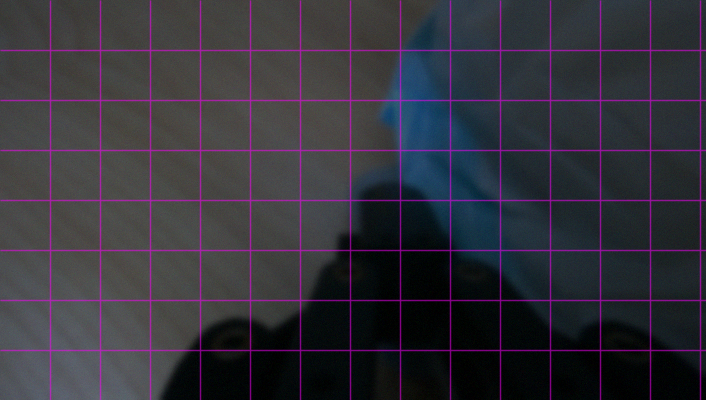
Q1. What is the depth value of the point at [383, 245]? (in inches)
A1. The point at [383, 245] sits about 3.0 inches away.

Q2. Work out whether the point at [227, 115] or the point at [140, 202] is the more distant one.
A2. My answer is the point at [227, 115].

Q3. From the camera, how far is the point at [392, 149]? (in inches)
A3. 5.9 inches.

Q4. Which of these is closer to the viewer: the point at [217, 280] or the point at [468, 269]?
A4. The point at [468, 269] is closer to the camera.

